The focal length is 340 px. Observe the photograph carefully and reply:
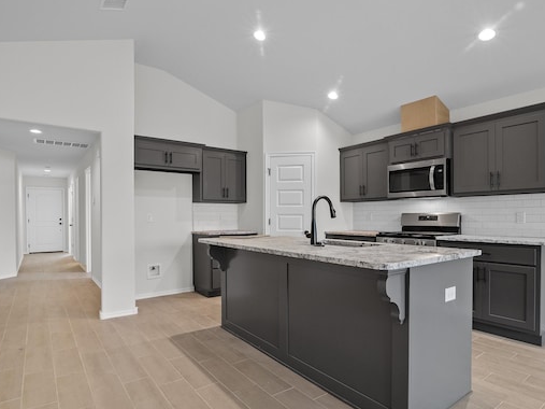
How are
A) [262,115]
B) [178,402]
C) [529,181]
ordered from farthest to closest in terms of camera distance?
[262,115], [529,181], [178,402]

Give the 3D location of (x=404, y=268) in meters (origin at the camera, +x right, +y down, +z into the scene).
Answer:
(0.70, 0.34, 1.80)

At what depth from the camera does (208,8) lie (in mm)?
3565

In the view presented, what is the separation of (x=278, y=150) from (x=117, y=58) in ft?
8.08

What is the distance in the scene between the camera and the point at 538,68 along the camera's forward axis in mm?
3397

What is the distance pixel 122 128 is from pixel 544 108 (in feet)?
14.9

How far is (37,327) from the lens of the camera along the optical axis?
3714 millimetres

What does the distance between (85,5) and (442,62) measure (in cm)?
364

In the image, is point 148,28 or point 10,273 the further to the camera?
point 10,273

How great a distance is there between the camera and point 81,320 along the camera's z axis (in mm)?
3964

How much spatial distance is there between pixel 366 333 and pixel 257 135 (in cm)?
391

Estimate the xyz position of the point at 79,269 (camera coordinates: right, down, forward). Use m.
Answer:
(-4.18, 1.41, 7.48)

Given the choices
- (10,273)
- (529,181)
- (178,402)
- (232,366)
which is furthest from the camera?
(10,273)

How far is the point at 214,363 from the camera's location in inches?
110

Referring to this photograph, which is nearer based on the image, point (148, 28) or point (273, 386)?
point (273, 386)

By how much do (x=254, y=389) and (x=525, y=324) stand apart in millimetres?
2614

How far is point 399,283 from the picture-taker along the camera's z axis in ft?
6.01

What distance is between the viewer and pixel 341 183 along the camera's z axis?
5.61 metres

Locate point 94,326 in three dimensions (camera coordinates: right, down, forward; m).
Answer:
(-1.93, 1.33, 3.74)

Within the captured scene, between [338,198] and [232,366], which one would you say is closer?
[232,366]

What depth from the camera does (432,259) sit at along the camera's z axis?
184 cm

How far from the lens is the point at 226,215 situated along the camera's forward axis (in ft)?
18.9

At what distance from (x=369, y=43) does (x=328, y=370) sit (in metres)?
3.26
